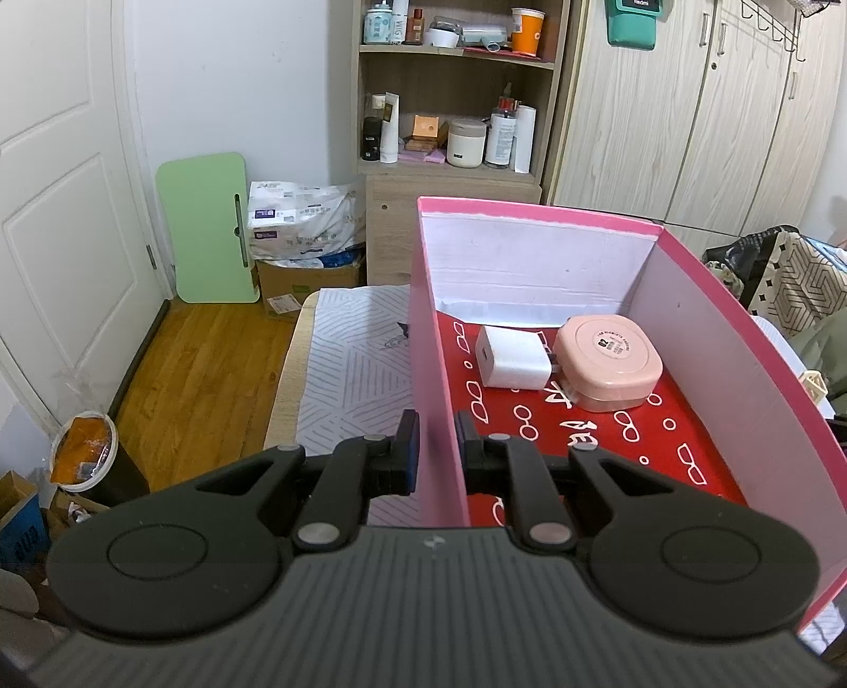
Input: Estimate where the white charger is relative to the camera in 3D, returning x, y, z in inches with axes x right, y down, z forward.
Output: (2.1, 0.9, 10.0)
